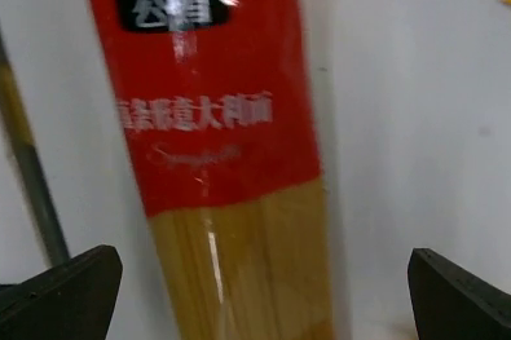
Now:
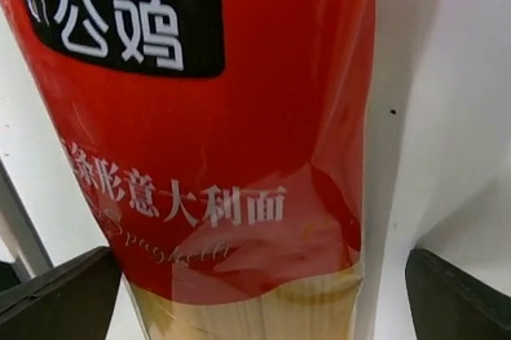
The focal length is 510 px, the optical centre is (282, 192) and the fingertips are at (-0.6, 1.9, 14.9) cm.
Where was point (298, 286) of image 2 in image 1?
[284, 188]
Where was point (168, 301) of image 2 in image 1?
[199, 210]
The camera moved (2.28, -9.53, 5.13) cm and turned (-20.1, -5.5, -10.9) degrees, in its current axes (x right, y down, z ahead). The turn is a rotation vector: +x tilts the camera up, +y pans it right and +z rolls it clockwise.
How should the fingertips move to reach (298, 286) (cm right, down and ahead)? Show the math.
Match in image 1: (284, 188)
Lens distortion: small
Without the rotation = (284, 188) rotated by (20.1, 5.5, 10.9) degrees = (354, 7)
Disparity in y = 7 − 286 = -279 px
Pixels from centre = 7 − 192 = -185 px
Depth = (focal length × move down − pixels from centre × move ahead) ÷ disparity = (510 × (-9.53) − (-185) × 5.13) ÷ (-279) = (-4860.3 − (-949.05)) ÷ (-279) = -3911.25 ÷ (-279) = 14.0 cm
Right of the camera = (x − centre x) × depth ÷ focal length = (298 − 282) × 14.0 ÷ 510 = 0.4 cm
Down from the camera = (y − centre y) × depth ÷ focal length = (286 − 192) × 14.0 ÷ 510 = 2.6 cm
Offset = (right, down, depth) − fingertips = (0.4, 2.6, 14.0) − (-0.6, 1.9, 14.9) = (1.0, 0.7, -0.9) cm
Would the fingertips close on that exact spot? yes
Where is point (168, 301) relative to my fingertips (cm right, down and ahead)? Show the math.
Match in image 1: (199, 210)
Lens distortion: small
Without the rotation = (199, 210) rotated by (20.1, 5.5, 10.9) degrees = (261, 15)
Disparity in y = 15 − 301 = -286 px
Pixels from centre = 15 − 192 = -177 px
Depth = (focal length × move down − pixels from centre × move ahead) ÷ disparity = (510 × (-9.53) − (-177) × 5.13) ÷ (-286) = (-4860.3 − (-908.01)) ÷ (-286) = -3952.29 ÷ (-286) = 13.8 cm
Right of the camera = (x − centre x) × depth ÷ focal length = (168 − 282) × 13.8 ÷ 510 = -3.1 cm
Down from the camera = (y − centre y) × depth ÷ focal length = (301 − 192) × 13.8 ÷ 510 = 2.9 cm
Offset = (right, down, depth) − fingertips = (-3.1, 2.9, 13.8) − (-0.6, 1.9, 14.9) = (-2.5, 1.0, -1.1) cm
Would the fingertips close on that exact spot? maybe
